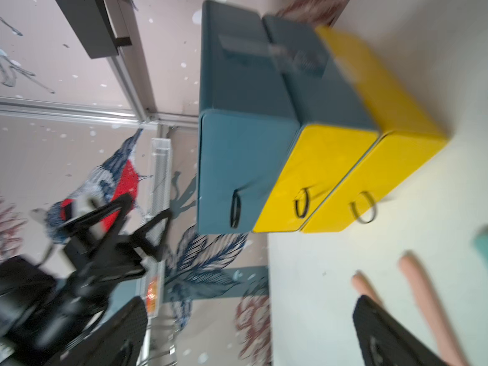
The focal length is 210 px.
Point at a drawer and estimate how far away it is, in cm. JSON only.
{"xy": [232, 171], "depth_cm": 18.6}
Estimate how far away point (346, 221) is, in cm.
30.2
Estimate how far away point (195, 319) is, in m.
0.640
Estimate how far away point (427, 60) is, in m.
0.220
